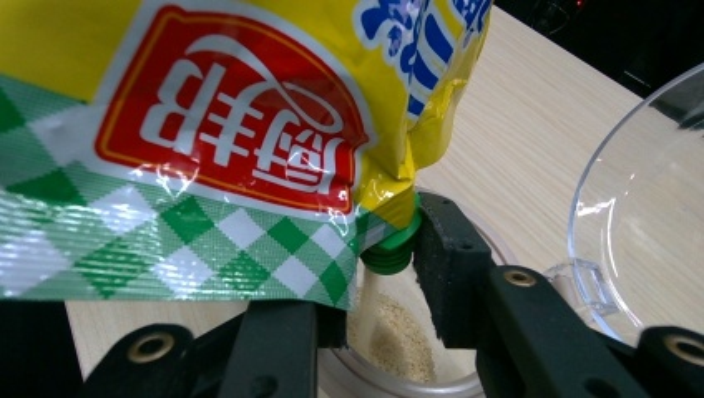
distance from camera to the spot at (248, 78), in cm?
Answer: 7.2 centimetres
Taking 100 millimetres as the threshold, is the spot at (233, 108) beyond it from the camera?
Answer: no
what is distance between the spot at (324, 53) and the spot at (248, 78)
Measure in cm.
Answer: 1.6 centimetres
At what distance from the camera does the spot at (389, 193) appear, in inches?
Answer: 3.1 inches
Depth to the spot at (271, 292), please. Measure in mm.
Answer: 63 millimetres
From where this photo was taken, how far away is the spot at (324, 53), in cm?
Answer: 7.4 centimetres
